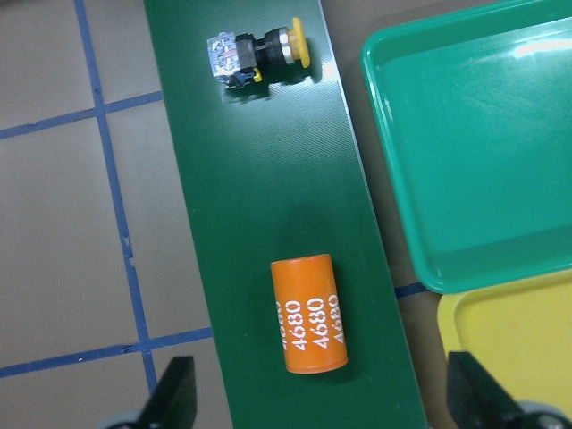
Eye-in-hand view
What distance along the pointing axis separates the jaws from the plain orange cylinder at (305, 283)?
Approximately 5.6 in

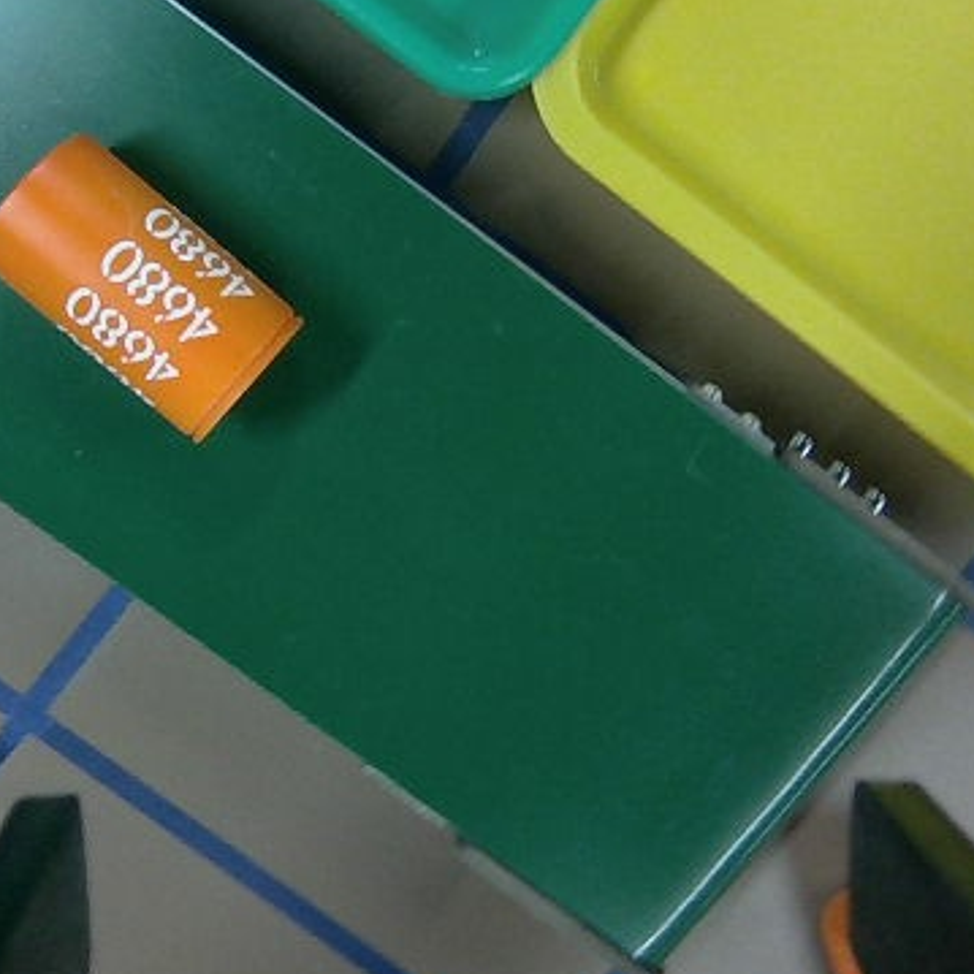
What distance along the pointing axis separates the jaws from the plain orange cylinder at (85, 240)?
Approximately 7.3 in

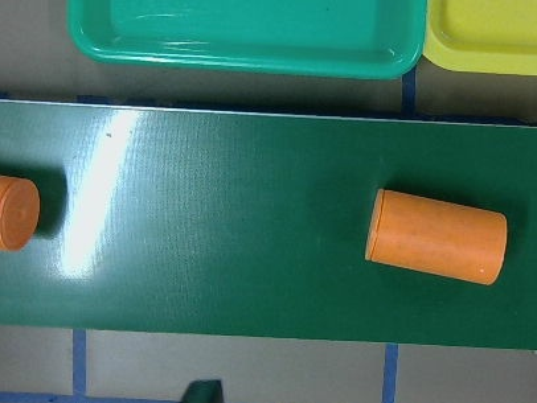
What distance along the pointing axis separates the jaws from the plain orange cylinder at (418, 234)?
Approximately 8.7 in

